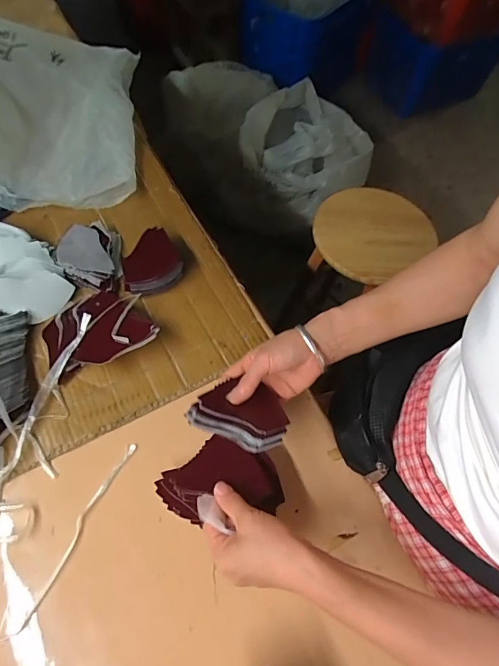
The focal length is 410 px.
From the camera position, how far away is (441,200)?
1.937 metres

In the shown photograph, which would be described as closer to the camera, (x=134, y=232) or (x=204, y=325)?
(x=204, y=325)

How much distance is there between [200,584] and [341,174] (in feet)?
4.763

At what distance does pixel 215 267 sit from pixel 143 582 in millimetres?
417

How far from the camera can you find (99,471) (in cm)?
48.9

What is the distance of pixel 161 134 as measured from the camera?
1462 mm

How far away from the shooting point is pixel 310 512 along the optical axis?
469 mm

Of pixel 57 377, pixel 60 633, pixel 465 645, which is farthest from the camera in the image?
pixel 57 377

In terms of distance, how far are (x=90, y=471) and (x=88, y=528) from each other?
6.4 cm

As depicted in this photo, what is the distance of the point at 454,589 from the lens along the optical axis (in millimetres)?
364

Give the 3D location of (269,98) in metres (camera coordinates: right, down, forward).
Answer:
(0.080, -0.930, 1.649)

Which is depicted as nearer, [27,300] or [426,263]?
[426,263]

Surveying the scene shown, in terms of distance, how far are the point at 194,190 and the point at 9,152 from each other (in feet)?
3.375

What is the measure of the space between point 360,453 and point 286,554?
16.9cm

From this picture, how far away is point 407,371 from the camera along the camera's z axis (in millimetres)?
456

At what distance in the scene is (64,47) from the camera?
841mm

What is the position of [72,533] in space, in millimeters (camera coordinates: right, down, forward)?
(-200, 226, 456)

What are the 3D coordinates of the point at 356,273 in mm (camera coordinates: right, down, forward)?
(232, -129, 888)

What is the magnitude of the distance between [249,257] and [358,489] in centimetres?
143.6

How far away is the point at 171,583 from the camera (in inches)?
17.08

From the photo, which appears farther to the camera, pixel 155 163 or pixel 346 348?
pixel 155 163

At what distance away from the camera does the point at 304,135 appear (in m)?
1.527

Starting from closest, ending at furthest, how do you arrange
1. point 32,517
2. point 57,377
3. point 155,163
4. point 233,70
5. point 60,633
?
point 60,633, point 32,517, point 57,377, point 155,163, point 233,70
